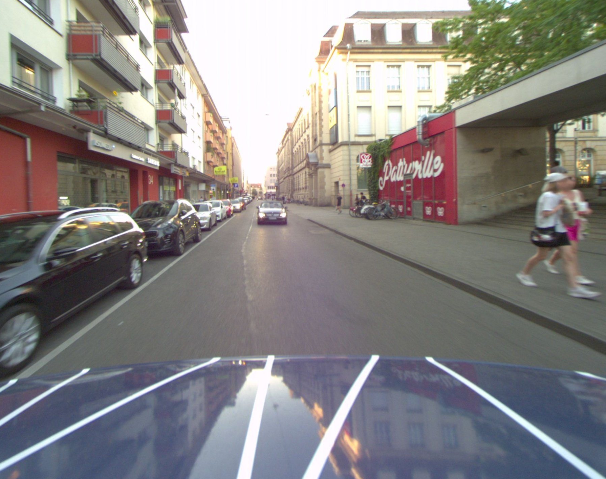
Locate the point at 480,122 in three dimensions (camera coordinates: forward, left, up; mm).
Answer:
(12193, -6741, 4532)

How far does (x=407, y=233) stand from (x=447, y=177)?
3.81m

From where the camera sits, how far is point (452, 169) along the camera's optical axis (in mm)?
13840

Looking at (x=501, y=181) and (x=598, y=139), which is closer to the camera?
(x=501, y=181)

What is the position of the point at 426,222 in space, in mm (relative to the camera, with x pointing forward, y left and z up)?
(16523, -6186, 921)

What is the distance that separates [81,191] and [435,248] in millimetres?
40815

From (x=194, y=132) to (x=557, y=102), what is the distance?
31.9 metres

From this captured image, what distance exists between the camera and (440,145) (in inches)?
578

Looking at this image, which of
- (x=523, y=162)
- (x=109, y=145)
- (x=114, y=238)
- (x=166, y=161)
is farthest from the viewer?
(x=166, y=161)

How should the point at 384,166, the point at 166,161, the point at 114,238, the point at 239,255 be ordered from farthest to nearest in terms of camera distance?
the point at 384,166 → the point at 166,161 → the point at 239,255 → the point at 114,238

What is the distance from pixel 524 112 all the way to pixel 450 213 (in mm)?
4672

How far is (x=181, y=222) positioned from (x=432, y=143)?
1248 centimetres

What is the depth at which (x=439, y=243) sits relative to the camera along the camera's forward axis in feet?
33.5

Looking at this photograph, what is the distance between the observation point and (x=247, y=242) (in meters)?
11.3

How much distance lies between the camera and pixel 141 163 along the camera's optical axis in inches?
561

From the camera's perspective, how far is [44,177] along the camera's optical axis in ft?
29.8

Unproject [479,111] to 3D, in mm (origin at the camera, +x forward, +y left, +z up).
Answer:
(11925, -6611, 4887)

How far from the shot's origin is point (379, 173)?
2205 cm

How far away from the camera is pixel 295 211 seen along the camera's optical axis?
32146mm

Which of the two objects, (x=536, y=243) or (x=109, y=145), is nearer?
(x=536, y=243)

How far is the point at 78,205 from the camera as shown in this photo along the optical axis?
3493 centimetres

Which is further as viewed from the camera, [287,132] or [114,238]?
[287,132]

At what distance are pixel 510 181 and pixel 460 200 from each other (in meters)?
2.33
